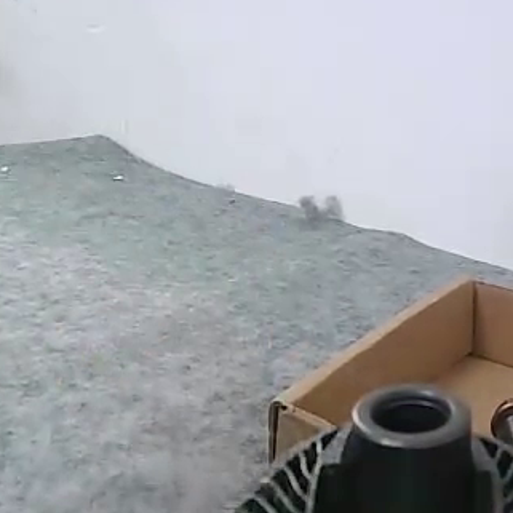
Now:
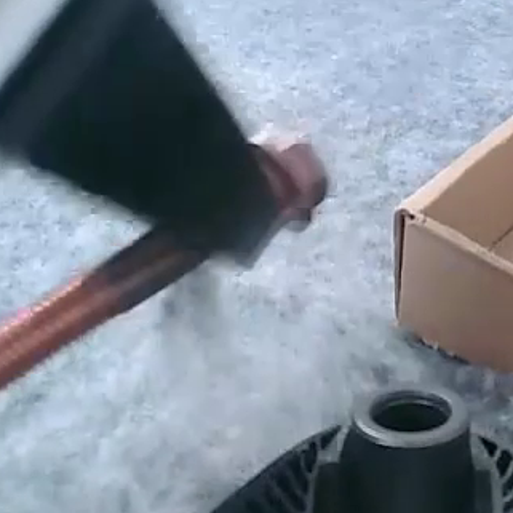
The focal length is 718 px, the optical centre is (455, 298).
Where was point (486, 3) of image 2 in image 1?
[369, 239]
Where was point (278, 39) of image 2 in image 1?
[179, 265]
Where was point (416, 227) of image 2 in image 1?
[287, 417]
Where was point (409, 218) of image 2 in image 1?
[282, 409]
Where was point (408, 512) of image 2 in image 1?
moved
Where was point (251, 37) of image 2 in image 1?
[154, 263]
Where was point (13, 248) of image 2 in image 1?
out of view
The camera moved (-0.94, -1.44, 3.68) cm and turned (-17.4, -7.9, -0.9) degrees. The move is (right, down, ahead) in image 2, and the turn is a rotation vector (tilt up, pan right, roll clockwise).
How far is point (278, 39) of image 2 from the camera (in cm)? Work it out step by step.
Same point in image 1: (179, 265)
Lens distortion: small
With the camera's turn undone = (179, 265) rotated by (17.4, 7.9, 0.9) degrees = (277, 39)
Disparity in x = 277 - 278 = -1 px, too small to triangulate
Depth by eye: about 39.7 cm
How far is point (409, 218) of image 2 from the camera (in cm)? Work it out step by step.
Same point in image 1: (282, 409)
Lens distortion: small
With the camera's turn undone = (282, 409) rotated by (17.4, 7.9, 0.9) degrees = (385, 187)
Disparity in y = 187 - 218 = -31 px
Pixels from centre = 187 - 298 = -111 px
Depth = (focal length * move down - pixels from centre * move ahead) / disparity = (718 * (-1.44) - (-111) * 3.68) / (-31) = (-1033.92 - (-408.48)) / (-31) = -625.44 / (-31) = 20.2 cm
